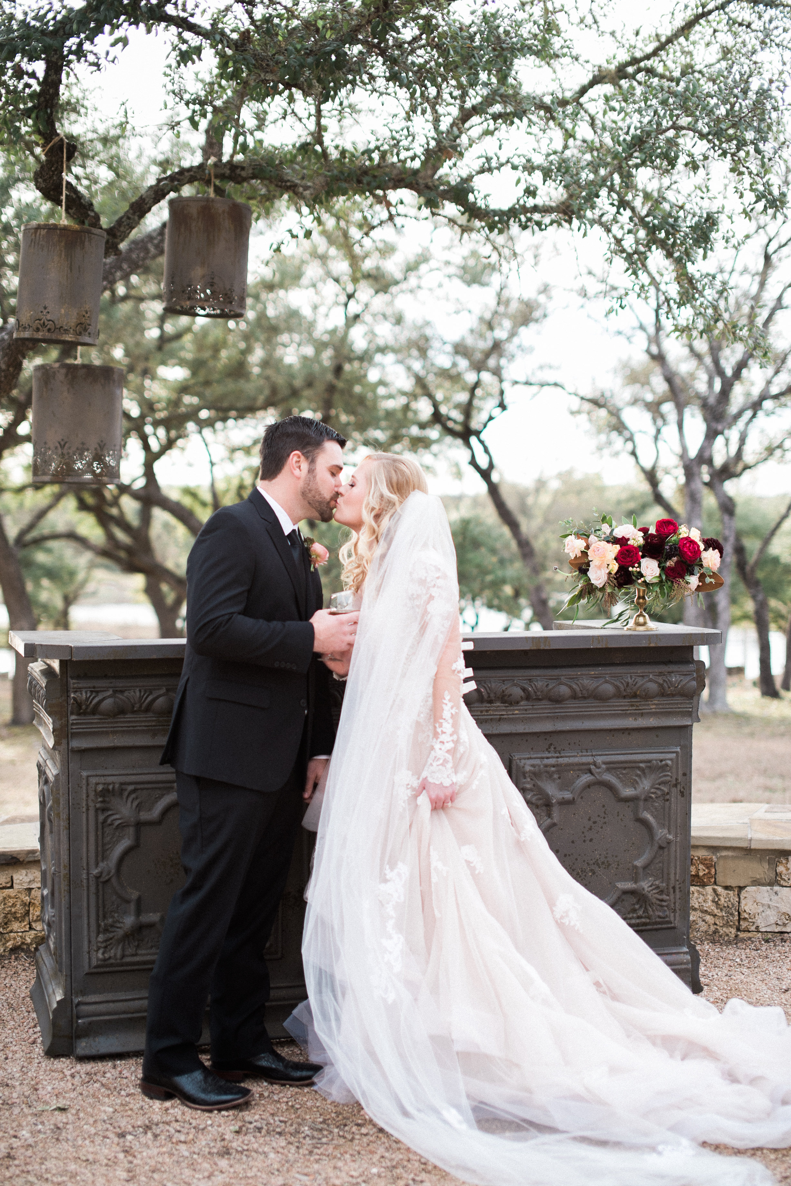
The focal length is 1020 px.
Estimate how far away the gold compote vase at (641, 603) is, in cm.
428.9
